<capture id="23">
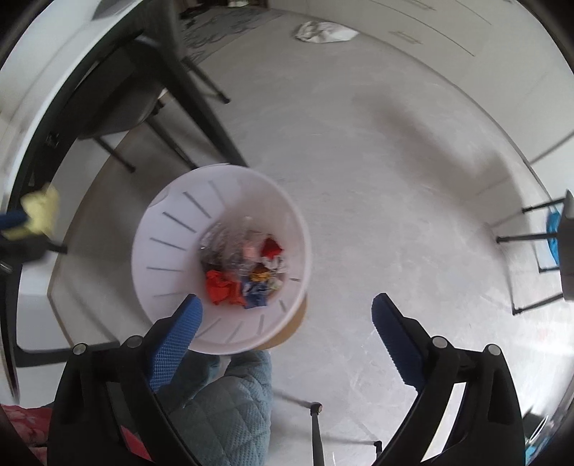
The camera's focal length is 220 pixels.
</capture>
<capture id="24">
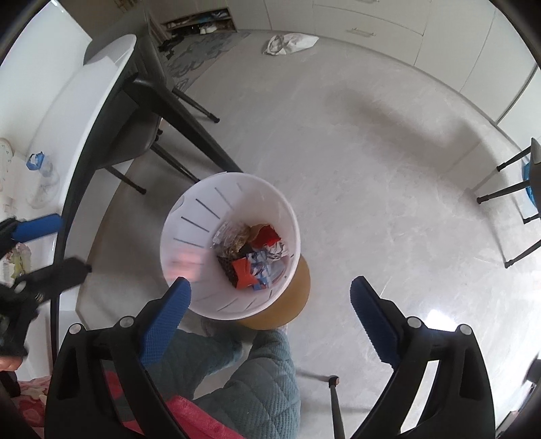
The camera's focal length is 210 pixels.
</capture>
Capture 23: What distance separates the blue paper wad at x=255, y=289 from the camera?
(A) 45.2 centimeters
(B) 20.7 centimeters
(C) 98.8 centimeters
A
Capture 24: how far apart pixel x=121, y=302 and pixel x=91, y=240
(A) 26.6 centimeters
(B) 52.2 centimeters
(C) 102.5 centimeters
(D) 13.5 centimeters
B
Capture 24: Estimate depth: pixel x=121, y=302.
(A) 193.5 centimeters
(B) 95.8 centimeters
B
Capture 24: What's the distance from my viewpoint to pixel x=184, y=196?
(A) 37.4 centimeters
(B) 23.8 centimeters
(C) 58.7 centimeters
A
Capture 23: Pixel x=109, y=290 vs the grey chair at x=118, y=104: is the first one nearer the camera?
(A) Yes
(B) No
B
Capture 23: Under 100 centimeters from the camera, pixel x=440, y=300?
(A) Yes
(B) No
A
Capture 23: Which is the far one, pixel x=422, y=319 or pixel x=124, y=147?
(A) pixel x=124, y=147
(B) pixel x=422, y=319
A
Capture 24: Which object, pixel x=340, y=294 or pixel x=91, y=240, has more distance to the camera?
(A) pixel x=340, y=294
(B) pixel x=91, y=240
B
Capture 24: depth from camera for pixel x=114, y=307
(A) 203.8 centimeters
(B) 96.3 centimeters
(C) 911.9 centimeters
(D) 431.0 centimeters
B
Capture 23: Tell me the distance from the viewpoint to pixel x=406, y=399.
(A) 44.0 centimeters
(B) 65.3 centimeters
B
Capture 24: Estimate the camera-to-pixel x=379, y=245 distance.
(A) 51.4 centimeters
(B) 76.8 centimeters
B
